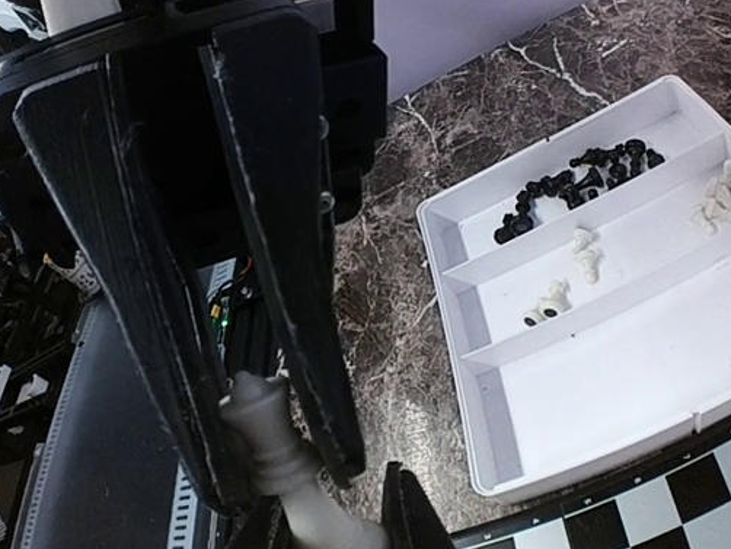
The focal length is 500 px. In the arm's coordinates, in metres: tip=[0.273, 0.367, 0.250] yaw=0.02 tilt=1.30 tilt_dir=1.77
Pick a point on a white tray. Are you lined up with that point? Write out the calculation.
White tray: pixel (696, 325)
Where the gripper would land if it went straight down: (340, 492)
Offset right in the picture ≈ 0.131 m
Offset up in the picture ≈ 0.122 m
Picture right, in the arm's axes = (cos(yaw), sin(yaw)) = (cos(0.02), sin(0.02)) = (1.000, 0.020)
Picture up, in the arm's axes = (-sin(yaw), cos(yaw)) = (-0.020, 1.000)
Move = offset right × picture right + offset up × picture up = 0.131 × (1.000, 0.020) + 0.122 × (-0.020, 1.000) = (0.129, 0.125) m
Goal = tip + move = (0.273, 0.367) + (0.129, 0.125) = (0.402, 0.492) m
Distance to move = √(0.129² + 0.125²) = 0.180 m
Lined up (within 0.02 m)? 0.180 ≥ 0.02, so no
